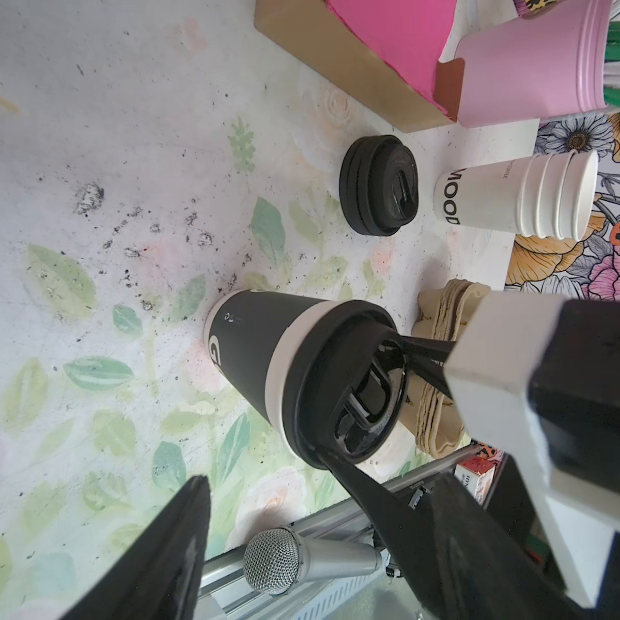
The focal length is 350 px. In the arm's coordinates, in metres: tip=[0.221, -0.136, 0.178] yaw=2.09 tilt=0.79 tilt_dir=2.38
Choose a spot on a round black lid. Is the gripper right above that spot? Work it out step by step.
Round black lid: pixel (351, 386)
Spot straight below the gripper: (128, 331)
Error right in the picture ≈ 0.057 m
Error up in the picture ≈ -0.006 m
Picture right, in the arm's axes = (cos(yaw), sin(yaw)) = (cos(2.09), sin(2.09)) = (-0.496, 0.868)
Picture up, in the arm's axes = (-sin(yaw), cos(yaw)) = (-0.868, -0.496)
Move = error right * picture right + error up * picture up = 0.057 * (-0.496, 0.868) + (-0.006) * (-0.868, -0.496) = (-0.023, 0.052) m
Target = tip + move = (0.221, -0.136) + (-0.023, 0.052) = (0.198, -0.084) m
Length of the move = sqrt((-0.023)^2 + 0.052^2) = 0.057 m
Lined up (within 0.02 m)? 0.057 >= 0.02, so no
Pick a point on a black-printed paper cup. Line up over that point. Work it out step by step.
Black-printed paper cup: pixel (252, 349)
Spot straight below the gripper: (128, 331)
Error right in the picture ≈ 0.043 m
Error up in the picture ≈ -0.003 m
Picture right, in the arm's axes = (cos(yaw), sin(yaw)) = (cos(2.09), sin(2.09)) = (-0.496, 0.868)
Picture up, in the arm's axes = (-sin(yaw), cos(yaw)) = (-0.868, -0.496)
Move = error right * picture right + error up * picture up = 0.043 * (-0.496, 0.868) + (-0.003) * (-0.868, -0.496) = (-0.019, 0.039) m
Target = tip + move = (0.221, -0.136) + (-0.019, 0.039) = (0.202, -0.097) m
Length of the move = sqrt((-0.019)^2 + 0.039^2) = 0.043 m
Already lined up (within 0.02 m)? 0.043 >= 0.02, so no
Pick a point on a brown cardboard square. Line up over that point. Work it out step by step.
Brown cardboard square: pixel (338, 64)
Spot straight below the gripper: (128, 331)
Error right in the picture ≈ 0.167 m
Error up in the picture ≈ 0.168 m
Picture right, in the arm's axes = (cos(yaw), sin(yaw)) = (cos(2.09), sin(2.09)) = (-0.496, 0.868)
Picture up, in the arm's axes = (-sin(yaw), cos(yaw)) = (-0.868, -0.496)
Move = error right * picture right + error up * picture up = 0.167 * (-0.496, 0.868) + 0.168 * (-0.868, -0.496) = (-0.229, 0.062) m
Target = tip + move = (0.221, -0.136) + (-0.229, 0.062) = (-0.008, -0.074) m
Length of the move = sqrt((-0.229)^2 + 0.062^2) = 0.237 m
Already lined up (within 0.02 m)? 0.237 >= 0.02, so no
